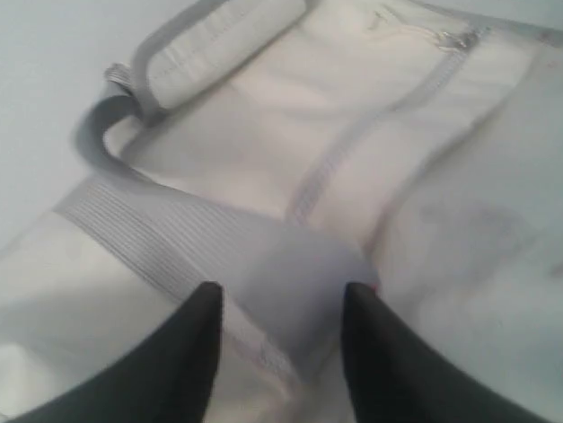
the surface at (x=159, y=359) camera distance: 8 cm.
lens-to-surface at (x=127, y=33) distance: 25 cm.
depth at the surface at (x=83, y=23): 24 cm.
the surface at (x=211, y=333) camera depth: 10 cm.
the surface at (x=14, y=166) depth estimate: 22 cm.
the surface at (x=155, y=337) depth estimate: 9 cm.
